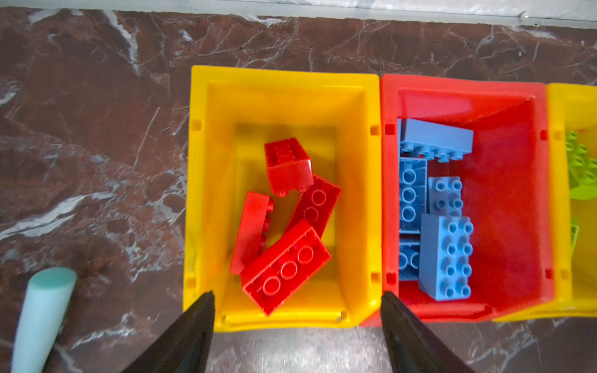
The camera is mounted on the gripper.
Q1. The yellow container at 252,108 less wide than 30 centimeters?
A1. yes

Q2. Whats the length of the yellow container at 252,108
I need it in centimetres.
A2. My estimate is 17.8 centimeters.

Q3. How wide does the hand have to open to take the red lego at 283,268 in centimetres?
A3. I'd estimate 3.6 centimeters.

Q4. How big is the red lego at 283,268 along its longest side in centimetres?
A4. I'd guess 6.4 centimeters.

